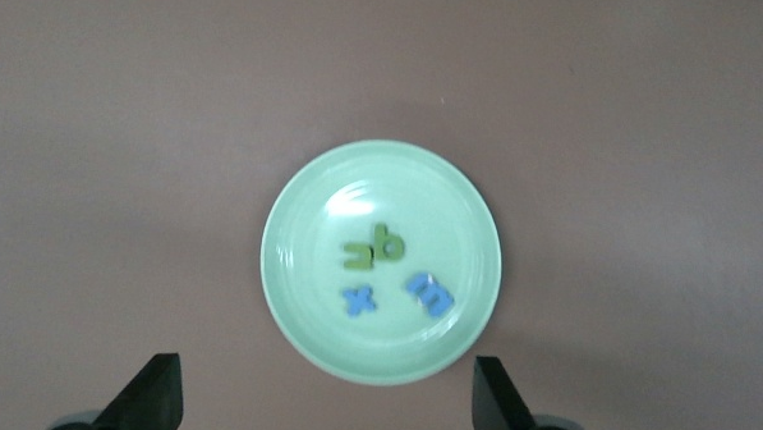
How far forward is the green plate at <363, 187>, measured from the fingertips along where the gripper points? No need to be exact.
27 centimeters.

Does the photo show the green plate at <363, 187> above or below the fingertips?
Above.

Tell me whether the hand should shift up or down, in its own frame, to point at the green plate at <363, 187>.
Up.

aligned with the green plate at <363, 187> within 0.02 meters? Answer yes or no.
No.

